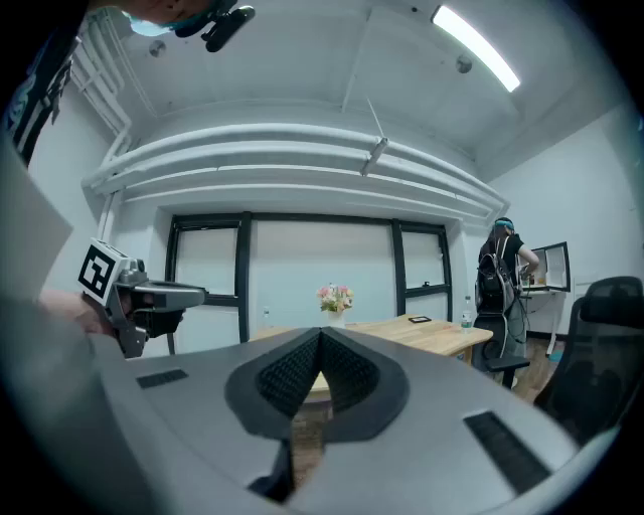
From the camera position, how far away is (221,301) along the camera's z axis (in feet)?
4.14

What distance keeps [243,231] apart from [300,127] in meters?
1.07

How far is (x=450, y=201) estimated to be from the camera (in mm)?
1609

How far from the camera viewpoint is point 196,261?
1.31m

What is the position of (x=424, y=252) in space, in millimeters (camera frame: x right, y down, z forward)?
(1364, -5, 1834)

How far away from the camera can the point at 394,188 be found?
4.849 ft

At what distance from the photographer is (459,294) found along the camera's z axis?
1608 millimetres

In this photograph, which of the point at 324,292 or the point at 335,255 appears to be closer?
the point at 324,292

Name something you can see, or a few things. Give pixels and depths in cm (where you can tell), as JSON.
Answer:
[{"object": "backpack", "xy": [502, 277]}, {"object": "flowers", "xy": [336, 298], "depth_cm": 62.2}]

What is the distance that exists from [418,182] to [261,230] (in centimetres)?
168.7

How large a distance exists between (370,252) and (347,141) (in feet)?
3.83

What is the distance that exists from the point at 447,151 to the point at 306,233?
8.891ft

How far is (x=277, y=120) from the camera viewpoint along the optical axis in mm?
1312

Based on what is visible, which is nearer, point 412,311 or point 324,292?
point 324,292

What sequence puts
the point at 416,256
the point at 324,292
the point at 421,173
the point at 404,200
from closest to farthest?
the point at 324,292
the point at 421,173
the point at 404,200
the point at 416,256

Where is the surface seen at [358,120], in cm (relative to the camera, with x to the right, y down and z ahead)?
(44.7, -168.7, 152.7)

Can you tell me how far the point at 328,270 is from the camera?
5.158 ft

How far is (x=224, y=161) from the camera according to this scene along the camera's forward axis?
954 mm
